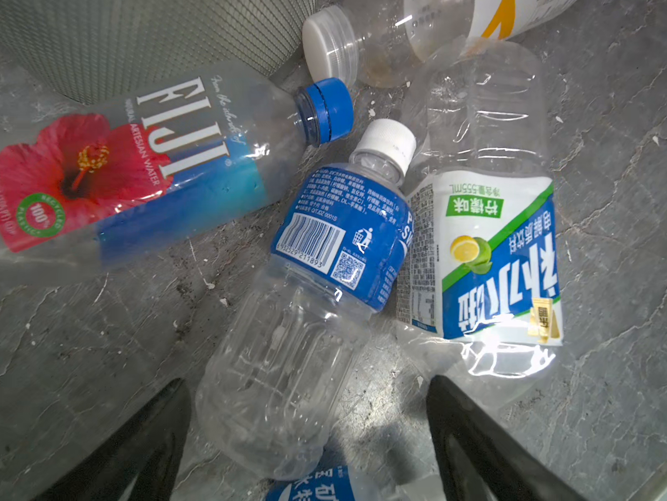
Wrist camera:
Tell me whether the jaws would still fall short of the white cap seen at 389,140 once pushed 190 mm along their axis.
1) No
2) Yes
1)

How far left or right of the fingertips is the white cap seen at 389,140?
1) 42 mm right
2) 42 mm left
1)

